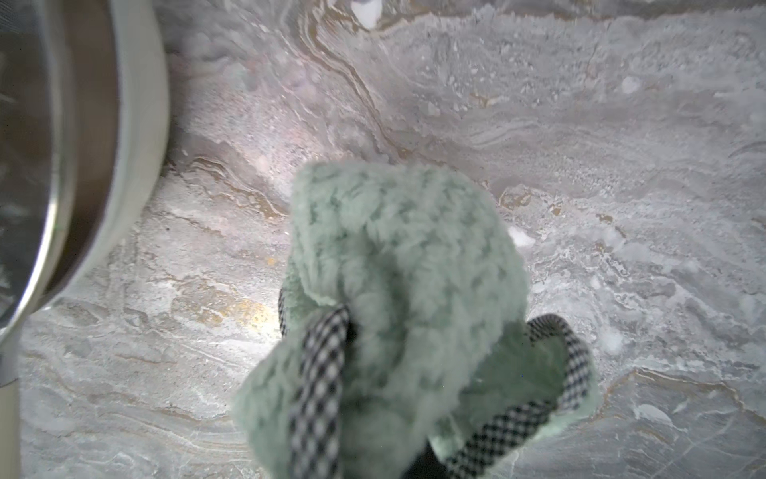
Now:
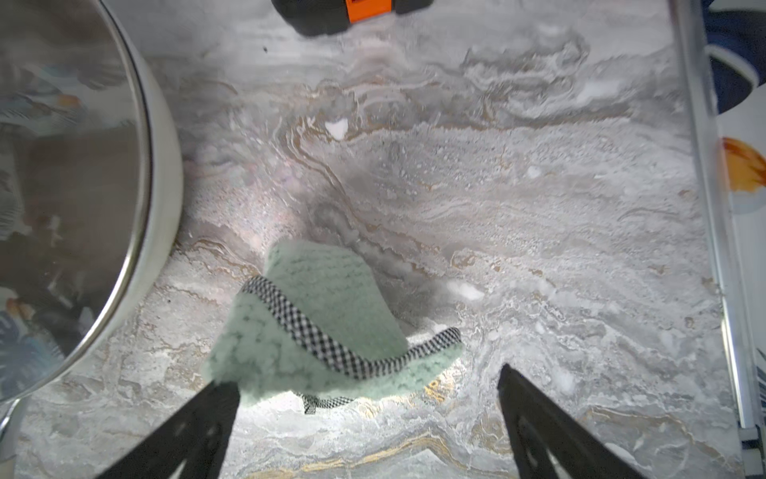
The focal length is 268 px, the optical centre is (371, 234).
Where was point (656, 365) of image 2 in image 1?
[725, 331]
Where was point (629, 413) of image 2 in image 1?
[678, 378]
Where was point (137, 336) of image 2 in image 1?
[138, 264]
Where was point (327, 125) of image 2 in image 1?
[354, 6]
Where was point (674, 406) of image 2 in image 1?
[733, 374]
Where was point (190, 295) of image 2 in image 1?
[191, 223]
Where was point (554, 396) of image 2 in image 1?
[596, 355]
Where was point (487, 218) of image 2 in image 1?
[554, 146]
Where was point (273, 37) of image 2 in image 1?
out of view
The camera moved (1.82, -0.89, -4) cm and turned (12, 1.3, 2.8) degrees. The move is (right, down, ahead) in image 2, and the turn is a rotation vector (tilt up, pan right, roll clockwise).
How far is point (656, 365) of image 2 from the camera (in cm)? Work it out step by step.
Same point in image 1: (725, 331)
Lens distortion: small, but non-square pixels can throw off triangulation
Depth ≈ 22.4 cm
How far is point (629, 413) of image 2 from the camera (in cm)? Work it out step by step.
Same point in image 1: (678, 378)
Lens distortion: small, but non-square pixels can throw off triangulation
Depth ≈ 22.5 cm
